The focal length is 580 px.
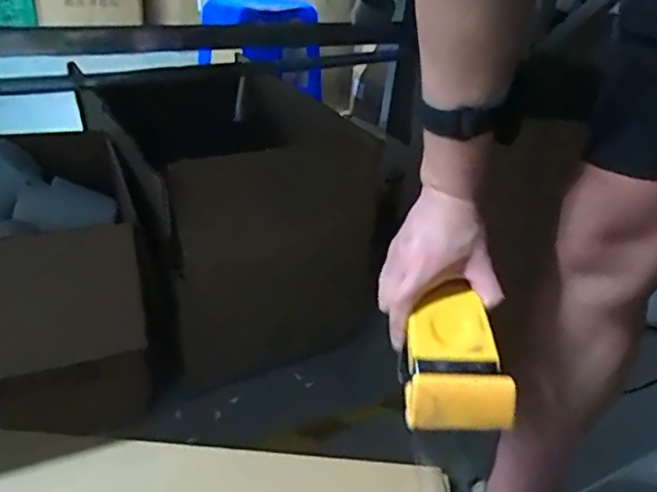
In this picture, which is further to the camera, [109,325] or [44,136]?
[44,136]

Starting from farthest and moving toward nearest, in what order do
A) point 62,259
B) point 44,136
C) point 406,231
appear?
point 44,136 > point 62,259 > point 406,231

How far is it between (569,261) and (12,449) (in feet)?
1.653

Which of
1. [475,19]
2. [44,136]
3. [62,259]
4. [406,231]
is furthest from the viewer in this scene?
[44,136]

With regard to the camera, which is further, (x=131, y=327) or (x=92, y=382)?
(x=92, y=382)

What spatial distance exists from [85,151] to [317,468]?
799 millimetres

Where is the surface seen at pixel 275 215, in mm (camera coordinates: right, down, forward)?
(-74, -43, 823)

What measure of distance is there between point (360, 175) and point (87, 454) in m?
0.544

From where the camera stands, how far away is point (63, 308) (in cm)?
70.5

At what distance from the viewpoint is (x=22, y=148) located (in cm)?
95.1

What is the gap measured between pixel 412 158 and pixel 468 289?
2.335 feet

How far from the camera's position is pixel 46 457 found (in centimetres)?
46.0

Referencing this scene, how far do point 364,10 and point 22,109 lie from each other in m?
0.683

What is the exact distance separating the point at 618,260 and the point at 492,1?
0.267 meters

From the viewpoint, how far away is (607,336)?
570 millimetres

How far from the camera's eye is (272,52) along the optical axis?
1175mm

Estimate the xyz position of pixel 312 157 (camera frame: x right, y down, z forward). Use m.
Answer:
(-0.022, -0.124, 0.821)

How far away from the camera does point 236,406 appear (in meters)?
0.953

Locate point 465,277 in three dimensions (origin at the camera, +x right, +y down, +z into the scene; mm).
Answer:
(118, 27, 500)

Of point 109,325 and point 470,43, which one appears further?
point 109,325

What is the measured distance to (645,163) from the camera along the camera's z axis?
0.499 metres

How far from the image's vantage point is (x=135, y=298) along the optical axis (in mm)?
761

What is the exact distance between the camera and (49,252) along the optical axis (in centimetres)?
70.3
